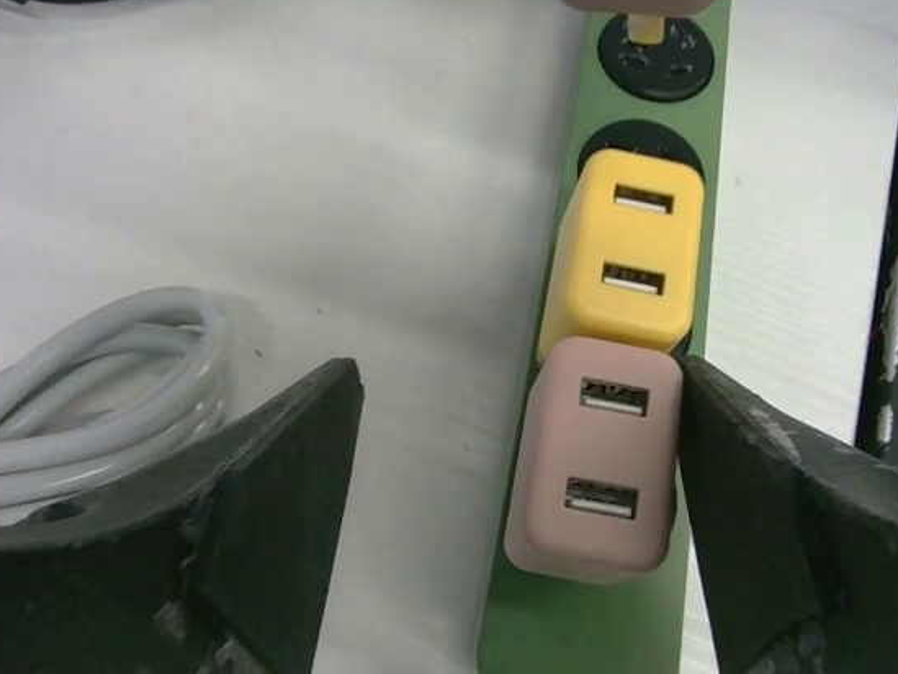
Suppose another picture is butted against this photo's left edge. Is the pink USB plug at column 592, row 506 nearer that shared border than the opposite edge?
no
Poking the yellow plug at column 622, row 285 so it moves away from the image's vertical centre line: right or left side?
left
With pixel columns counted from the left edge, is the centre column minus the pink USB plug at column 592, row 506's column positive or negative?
negative
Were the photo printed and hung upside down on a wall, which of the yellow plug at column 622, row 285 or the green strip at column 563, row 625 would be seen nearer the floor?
the yellow plug
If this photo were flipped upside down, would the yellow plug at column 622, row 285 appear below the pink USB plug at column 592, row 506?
yes
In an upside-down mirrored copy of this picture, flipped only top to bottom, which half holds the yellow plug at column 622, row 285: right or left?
right
